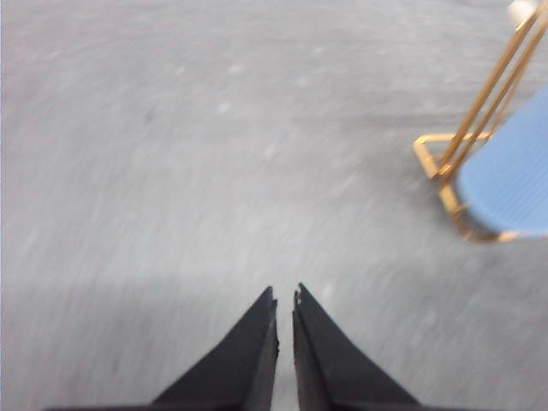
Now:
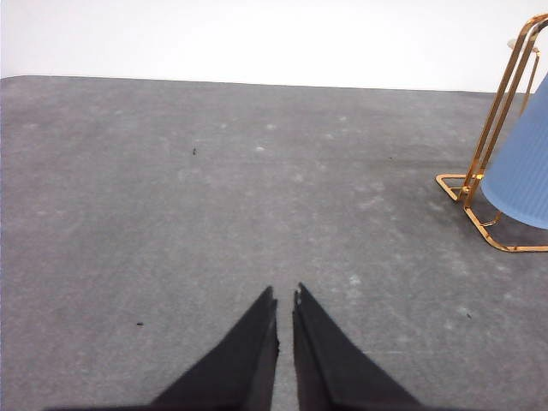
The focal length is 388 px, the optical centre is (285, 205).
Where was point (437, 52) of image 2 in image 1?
out of view
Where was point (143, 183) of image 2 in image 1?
[97, 172]
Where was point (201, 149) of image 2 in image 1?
[157, 112]
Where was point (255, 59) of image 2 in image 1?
out of view
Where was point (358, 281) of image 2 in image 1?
[332, 293]
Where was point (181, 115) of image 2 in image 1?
[129, 54]
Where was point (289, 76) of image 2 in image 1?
out of view
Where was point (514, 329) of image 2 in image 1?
[474, 338]
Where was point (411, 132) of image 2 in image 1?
[392, 69]
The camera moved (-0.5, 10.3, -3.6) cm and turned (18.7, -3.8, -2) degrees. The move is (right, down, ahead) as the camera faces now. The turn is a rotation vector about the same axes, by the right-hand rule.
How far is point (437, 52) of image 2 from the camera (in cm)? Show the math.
In image 1: out of view, so can't triangulate
Depth by eye ≈ 68.7 cm
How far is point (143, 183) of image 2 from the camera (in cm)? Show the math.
In image 1: (97, 172)
Lens distortion: small
Corrected for the turn = (97, 172) rotated by (-18.7, 3.8, 2) degrees = (123, 293)
Shift in y = 293 - 183 = 110 px
Pixels from centre = 293 - 205 = 88 px
Depth = (focal length × move down - pixels from centre × move ahead) / shift = (388 × 10.3 - 88 × (-3.6)) / 110 = (3996.4 - (-316.8)) / 110 = 4313.2 / 110 = 39.2 cm
